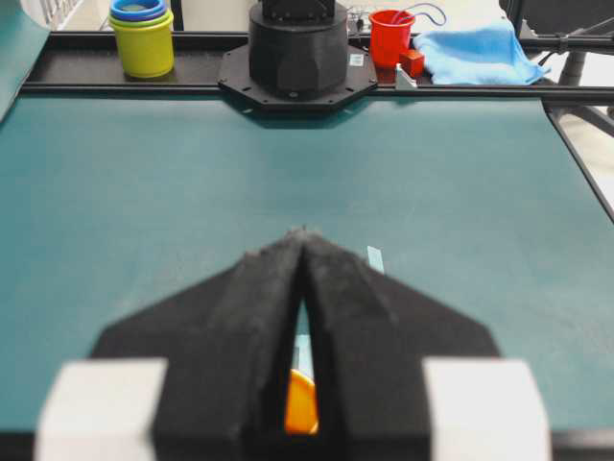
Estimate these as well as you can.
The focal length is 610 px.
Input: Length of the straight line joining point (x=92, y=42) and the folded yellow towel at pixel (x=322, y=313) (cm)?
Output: There isn't a folded yellow towel in this view.
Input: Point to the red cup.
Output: (x=389, y=37)
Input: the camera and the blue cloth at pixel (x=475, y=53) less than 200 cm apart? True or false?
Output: true
